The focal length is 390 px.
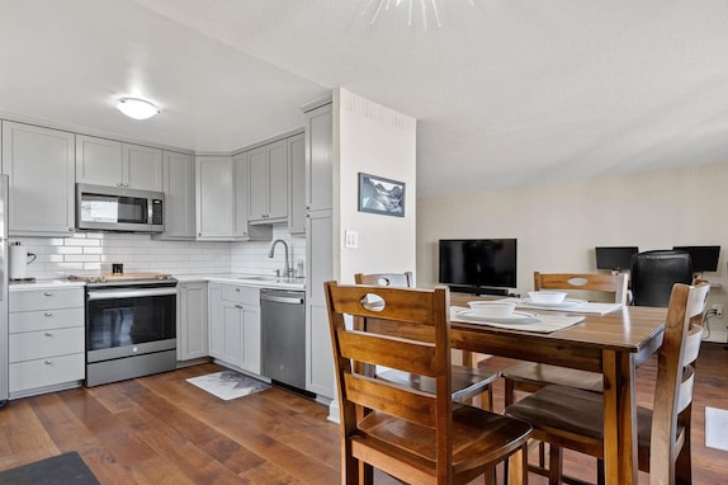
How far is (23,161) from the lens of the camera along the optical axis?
3.25m

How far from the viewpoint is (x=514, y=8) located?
1.95 meters

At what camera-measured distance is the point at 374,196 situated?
2993mm

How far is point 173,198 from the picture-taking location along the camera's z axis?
415 cm

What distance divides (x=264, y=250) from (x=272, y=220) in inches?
27.4

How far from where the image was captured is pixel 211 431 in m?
2.43

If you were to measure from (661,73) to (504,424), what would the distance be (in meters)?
2.65

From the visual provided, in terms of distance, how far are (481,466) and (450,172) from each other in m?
4.62

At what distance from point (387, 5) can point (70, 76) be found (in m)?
2.16

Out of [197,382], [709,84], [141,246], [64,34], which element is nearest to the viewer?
[64,34]

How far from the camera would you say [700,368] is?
3.79 meters

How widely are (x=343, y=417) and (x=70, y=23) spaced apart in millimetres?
2337

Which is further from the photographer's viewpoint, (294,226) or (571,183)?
(571,183)

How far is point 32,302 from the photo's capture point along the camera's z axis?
2.98 m

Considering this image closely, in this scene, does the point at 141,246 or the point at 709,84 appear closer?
the point at 709,84

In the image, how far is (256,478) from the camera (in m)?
1.91

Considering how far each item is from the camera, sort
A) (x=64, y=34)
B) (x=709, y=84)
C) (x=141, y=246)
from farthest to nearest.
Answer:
(x=141, y=246) > (x=709, y=84) > (x=64, y=34)

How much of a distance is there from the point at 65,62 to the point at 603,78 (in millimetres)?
3451

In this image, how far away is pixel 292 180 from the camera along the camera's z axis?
141 inches

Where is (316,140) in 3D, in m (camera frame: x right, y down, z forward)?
(-0.37, -0.78, 3.00)

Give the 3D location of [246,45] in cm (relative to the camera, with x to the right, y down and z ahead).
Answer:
(-66, -111, 220)

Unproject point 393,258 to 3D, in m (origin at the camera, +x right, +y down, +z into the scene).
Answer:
(0.24, 0.13, 3.15)
